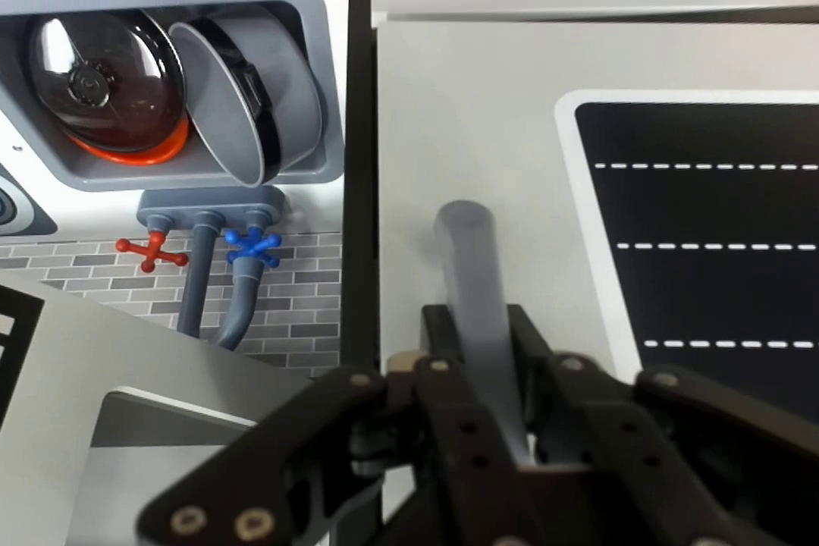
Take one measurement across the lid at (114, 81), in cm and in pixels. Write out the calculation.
Actual size ≈ 11.2 cm
Endpoints: (33, 85), (182, 78)
Apparent size = sqrt((182 - 33)^2 + (85 - 78)^2) = 149 px
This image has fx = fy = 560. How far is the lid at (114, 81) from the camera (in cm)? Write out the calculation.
Depth = focal length * actual size / apparent size = 560 * 11.2 / 149 = 42.1 cm
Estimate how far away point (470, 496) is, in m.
0.079
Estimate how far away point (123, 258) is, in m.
0.545
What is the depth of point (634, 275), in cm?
20.8
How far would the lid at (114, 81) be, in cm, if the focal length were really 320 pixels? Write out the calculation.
Depth = focal length * actual size / apparent size = 320 * 11.2 / 149 = 24.1 cm
